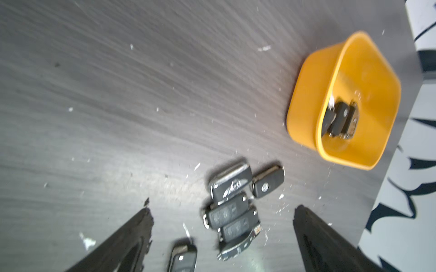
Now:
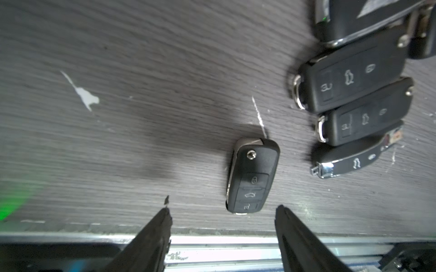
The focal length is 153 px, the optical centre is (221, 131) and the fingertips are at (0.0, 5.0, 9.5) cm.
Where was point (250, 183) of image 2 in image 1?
out of view
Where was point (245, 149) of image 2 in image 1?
[177, 256]
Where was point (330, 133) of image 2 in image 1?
[223, 236]
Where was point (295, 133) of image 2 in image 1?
[207, 236]
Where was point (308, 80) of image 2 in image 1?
[208, 216]
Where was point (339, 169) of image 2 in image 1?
[231, 255]
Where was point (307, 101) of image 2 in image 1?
[209, 224]
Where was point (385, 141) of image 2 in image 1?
[252, 234]
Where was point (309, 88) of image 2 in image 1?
[209, 220]
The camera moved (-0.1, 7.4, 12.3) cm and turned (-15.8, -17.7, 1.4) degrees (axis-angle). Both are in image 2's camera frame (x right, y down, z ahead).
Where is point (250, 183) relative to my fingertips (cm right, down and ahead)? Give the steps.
Match in image 1: out of view, so can't triangulate
Depth ~ 10.6 cm
Right of the camera ~ 2.0 cm
Down from the camera ~ 3.4 cm
Offset = (right, down, depth) - fingertips = (2.0, 3.4, 10.6) - (0.0, 5.0, 9.5) = (2.0, -1.6, 1.1) cm
Between the fingers? no
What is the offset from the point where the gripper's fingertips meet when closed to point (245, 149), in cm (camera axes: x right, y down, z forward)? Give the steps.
Match in image 1: (177, 256)
Lens distortion: small, but non-square pixels can throw off triangulation
Depth ~ 9.7 cm
Right of the camera = (x - centre x) * depth / focal length = (245 - 221) * 9.7 / 153 = 1.5 cm
Down from the camera = (y - centre y) * depth / focal length = (149 - 131) * 9.7 / 153 = 1.1 cm
Offset = (right, down, depth) - fingertips = (1.5, 1.1, 9.7) - (0.0, 5.0, 9.5) = (1.5, -3.9, 0.2) cm
Between the fingers? no
